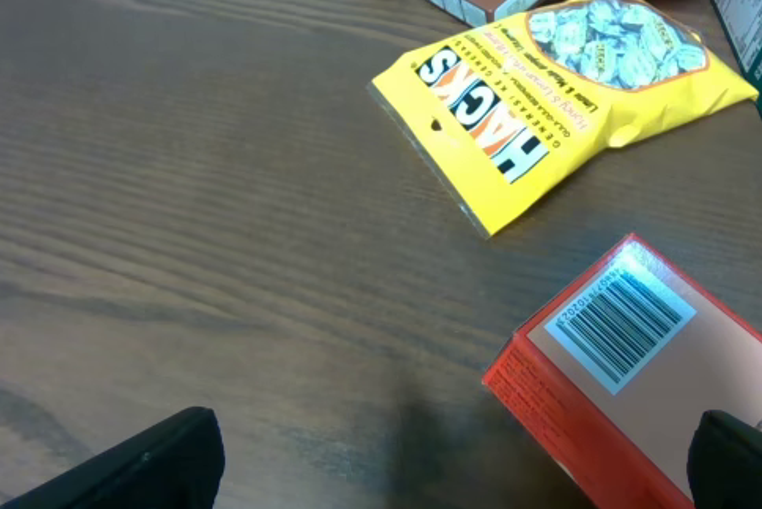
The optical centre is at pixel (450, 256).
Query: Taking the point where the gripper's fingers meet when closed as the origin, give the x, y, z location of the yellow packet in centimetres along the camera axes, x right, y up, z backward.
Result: 6.1, 11.9, -14.7
